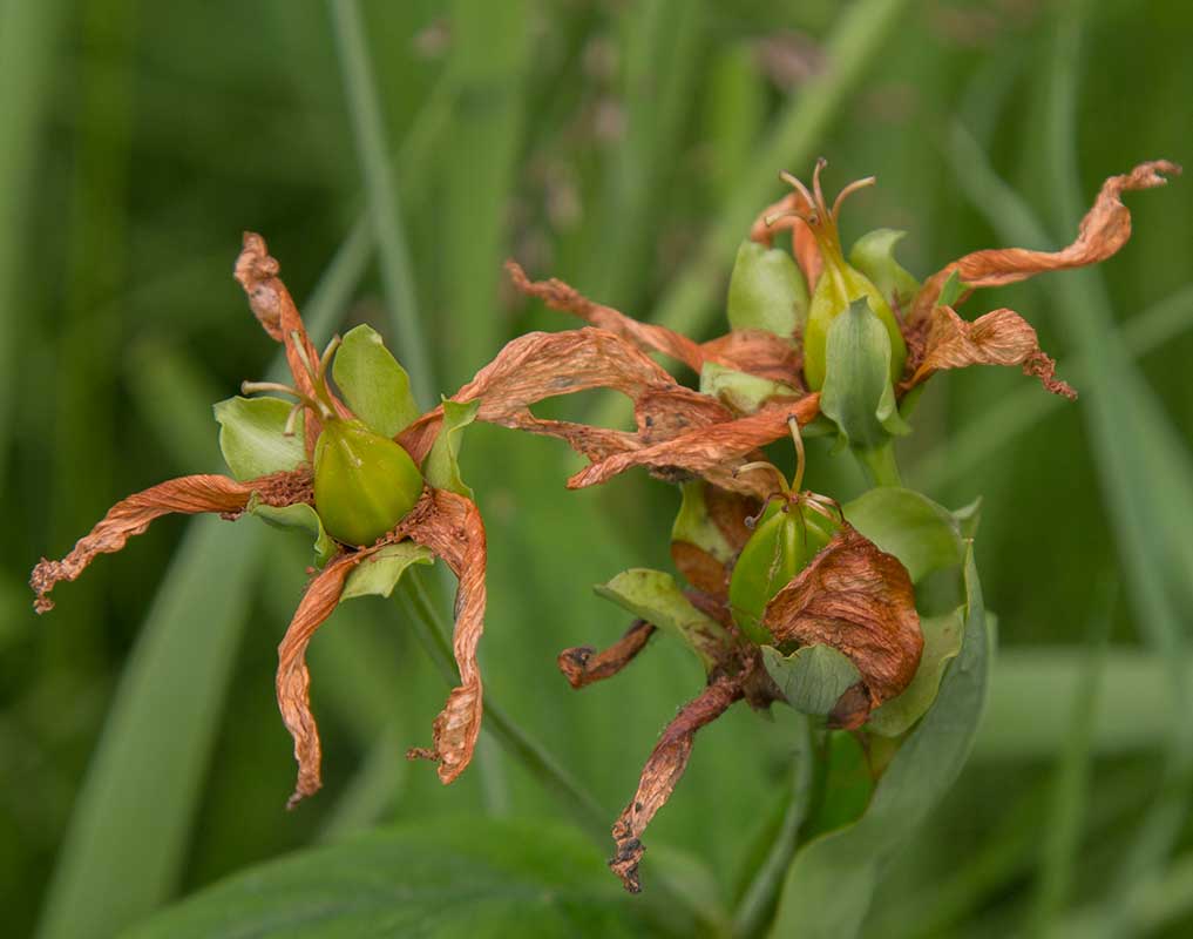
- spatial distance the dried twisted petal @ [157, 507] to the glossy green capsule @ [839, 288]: 75 millimetres
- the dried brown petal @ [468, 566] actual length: 26 millimetres
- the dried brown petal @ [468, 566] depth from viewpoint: 204 millimetres
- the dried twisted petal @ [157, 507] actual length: 29 millimetres
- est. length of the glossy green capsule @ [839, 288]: 25 millimetres
